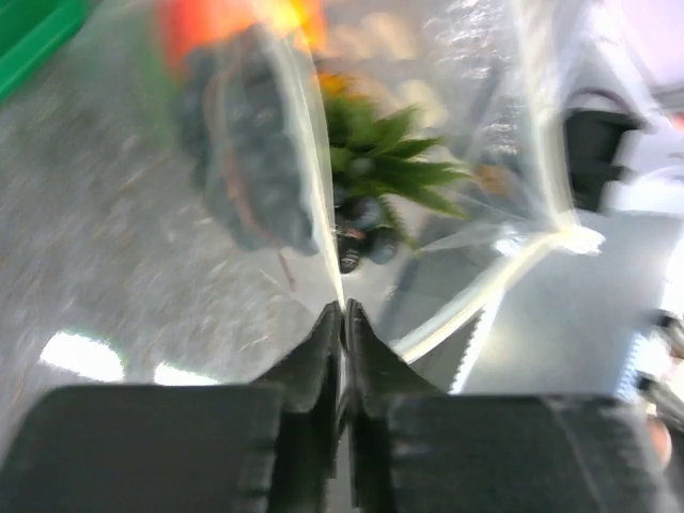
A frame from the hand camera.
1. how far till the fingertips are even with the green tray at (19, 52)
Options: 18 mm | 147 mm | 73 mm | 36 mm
147 mm
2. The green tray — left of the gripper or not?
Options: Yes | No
Yes
